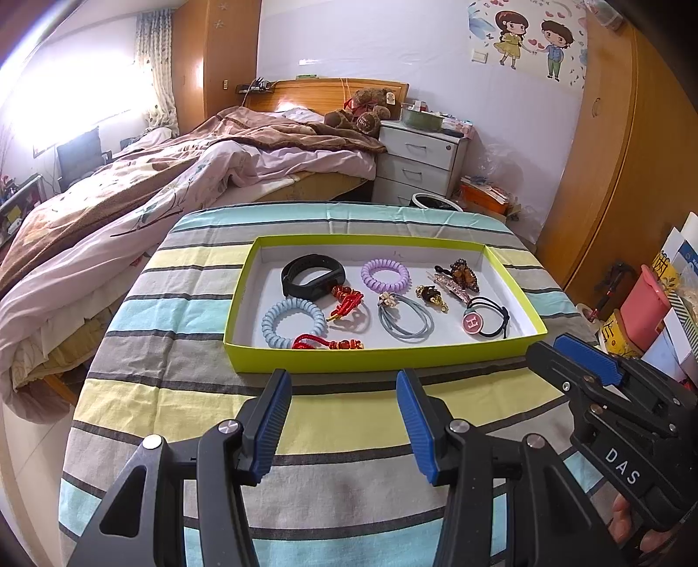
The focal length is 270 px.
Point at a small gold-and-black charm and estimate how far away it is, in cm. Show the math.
Position in the image: (432, 298)
Edges: (419, 286), (448, 309)
Span in pixels = sqrt((448 - 419)**2 + (309 - 286)**2) = 37 px
Real span ~ 3.8 cm
Depth = focal length * real span / span in pixels = 270 * 3.8 / 37 = 27.7 cm
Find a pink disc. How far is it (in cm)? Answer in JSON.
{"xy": [471, 323], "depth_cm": 23.4}
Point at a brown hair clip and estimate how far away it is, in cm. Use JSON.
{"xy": [463, 275], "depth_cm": 27.7}
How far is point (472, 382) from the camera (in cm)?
20.1
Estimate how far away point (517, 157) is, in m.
1.160
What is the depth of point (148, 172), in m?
0.821
